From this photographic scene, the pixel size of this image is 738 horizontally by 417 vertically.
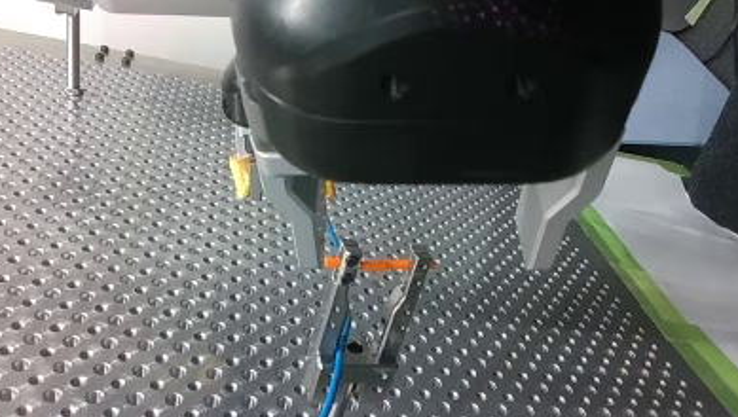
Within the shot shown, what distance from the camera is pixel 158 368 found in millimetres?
330

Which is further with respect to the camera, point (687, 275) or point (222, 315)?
point (687, 275)

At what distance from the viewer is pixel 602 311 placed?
49.9cm

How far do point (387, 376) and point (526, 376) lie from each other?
0.231 metres

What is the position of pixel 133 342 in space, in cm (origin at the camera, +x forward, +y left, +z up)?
(34.2, 13.9, -7.9)

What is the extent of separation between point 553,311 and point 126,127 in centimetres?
43.5

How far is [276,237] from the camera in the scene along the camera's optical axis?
472 mm

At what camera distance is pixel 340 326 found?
0.194 m

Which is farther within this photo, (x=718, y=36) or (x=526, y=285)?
(x=718, y=36)

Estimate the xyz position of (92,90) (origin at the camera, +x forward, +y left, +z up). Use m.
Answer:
(0.626, 0.294, 0.126)

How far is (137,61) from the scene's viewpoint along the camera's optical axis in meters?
0.732

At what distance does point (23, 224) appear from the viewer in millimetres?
410

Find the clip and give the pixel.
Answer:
[374,328]

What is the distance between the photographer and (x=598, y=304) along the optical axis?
1.666 feet

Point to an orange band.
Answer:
(380, 264)

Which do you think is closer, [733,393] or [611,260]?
[733,393]

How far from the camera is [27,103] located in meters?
0.566

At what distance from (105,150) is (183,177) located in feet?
0.244

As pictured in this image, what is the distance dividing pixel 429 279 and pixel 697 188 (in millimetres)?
627
